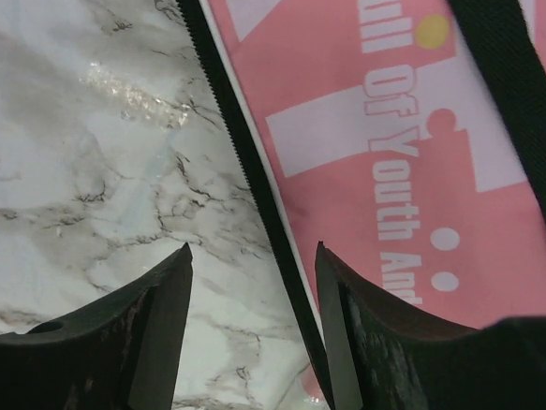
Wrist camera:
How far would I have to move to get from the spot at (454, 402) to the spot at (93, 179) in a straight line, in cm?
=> ~17.9 centimeters
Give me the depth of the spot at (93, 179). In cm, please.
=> ~18.1 centimeters
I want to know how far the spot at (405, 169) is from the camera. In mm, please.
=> ~157 millimeters
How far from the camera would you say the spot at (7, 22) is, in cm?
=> ~14.8 centimeters
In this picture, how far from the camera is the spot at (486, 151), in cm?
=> ~14.8 centimeters
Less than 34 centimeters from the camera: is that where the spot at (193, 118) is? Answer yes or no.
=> Yes
